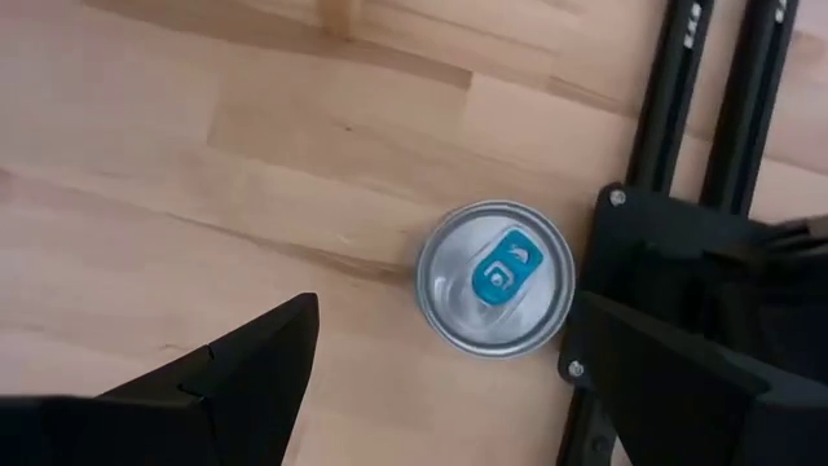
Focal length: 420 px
Q1. the can, width
I need it in centimetres.
A1. 9.5 cm.

Q2. What distance separates the can from the camera, in centimetres?
A2. 24.3 cm.

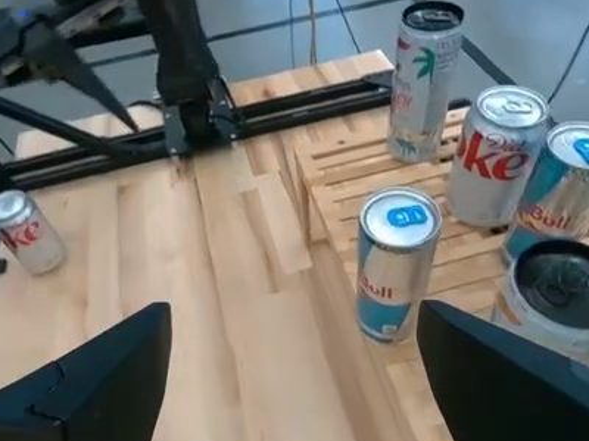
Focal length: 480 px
Q3. the silver can near (430,25), width
I need it in centimetres.
A3. 5.3 cm.

Q4. What distance separates the black-topped can near (564,299) from the camera, in centimetres?
A4. 23.8 cm.

